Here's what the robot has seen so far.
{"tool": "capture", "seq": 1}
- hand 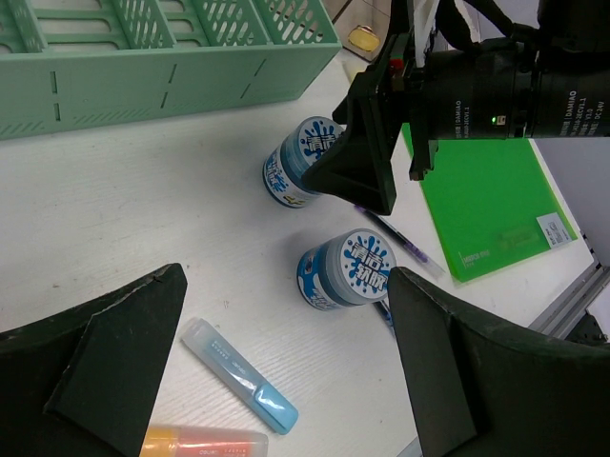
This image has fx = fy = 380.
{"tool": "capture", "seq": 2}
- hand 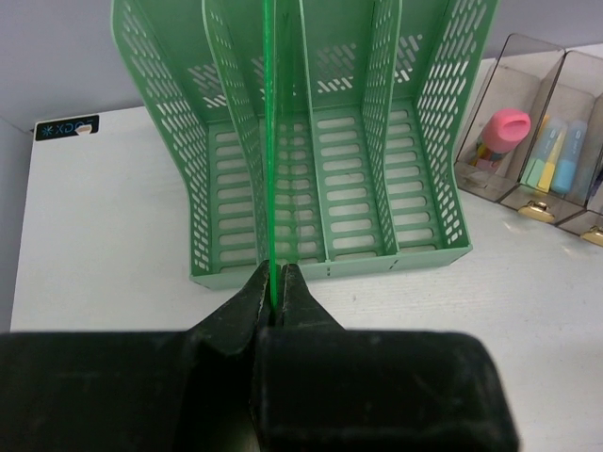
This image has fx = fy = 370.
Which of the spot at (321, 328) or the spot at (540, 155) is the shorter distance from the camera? spot at (321, 328)
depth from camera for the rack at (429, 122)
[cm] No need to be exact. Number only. 49
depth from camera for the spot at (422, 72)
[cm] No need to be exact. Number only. 49
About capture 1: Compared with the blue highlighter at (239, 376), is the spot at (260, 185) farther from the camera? Yes.
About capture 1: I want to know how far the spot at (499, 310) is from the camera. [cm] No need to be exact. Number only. 49
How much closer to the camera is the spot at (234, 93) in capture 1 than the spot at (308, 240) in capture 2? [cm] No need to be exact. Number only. 16
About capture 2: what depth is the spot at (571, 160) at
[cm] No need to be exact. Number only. 50
